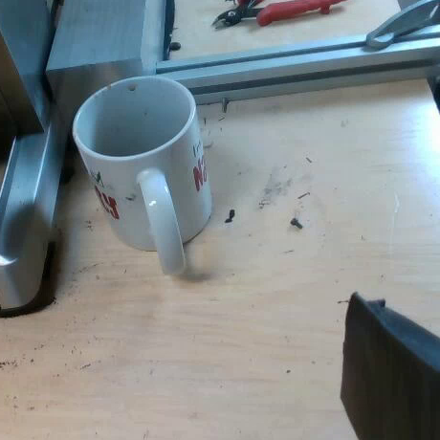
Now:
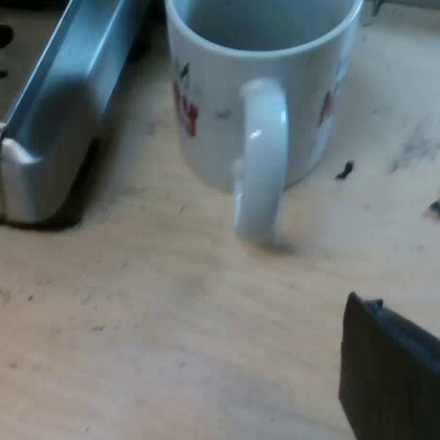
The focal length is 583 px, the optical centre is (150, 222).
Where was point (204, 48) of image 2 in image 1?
[106, 156]
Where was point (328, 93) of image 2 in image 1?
[195, 168]
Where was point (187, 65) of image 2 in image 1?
[98, 173]
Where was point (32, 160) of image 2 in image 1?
[10, 261]
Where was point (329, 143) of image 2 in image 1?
[214, 201]
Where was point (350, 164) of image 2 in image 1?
[232, 210]
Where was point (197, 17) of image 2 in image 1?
[99, 143]
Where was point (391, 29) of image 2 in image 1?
[236, 118]
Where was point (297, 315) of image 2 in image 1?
[220, 316]
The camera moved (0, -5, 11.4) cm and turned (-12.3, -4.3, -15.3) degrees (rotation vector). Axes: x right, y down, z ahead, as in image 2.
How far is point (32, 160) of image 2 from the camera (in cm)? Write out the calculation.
Match in image 1: (10, 261)
Lens distortion: small
Without the rotation = (10, 261) rotated by (12.3, 4.3, 15.3) degrees = (65, 104)
Shift in y = 104 - 160 = -56 px
Pixels from centre = 104 - 222 = -118 px
Depth = (focal length * move down - pixels from centre * move ahead) / shift = (583 * (-5) - (-118) * 11.4) / (-56) = (-2915 - (-1345.2)) / (-56) = -1569.8 / (-56) = 28.0 cm
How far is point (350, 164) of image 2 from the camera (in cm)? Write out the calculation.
Match in image 1: (232, 210)
Lens distortion: small
Without the rotation = (232, 210) rotated by (12.3, 4.3, 15.3) degrees = (297, 112)
Shift in x = 297 - 350 = -53 px
Pixels from centre = 297 - 150 = 147 px
Depth = (focal length * move right - pixels from centre * move ahead) / shift = (583 * 0 - 147 * 11.4) / (-53) = (0 - 1675.8) / (-53) = -1675.8 / (-53) = 31.6 cm
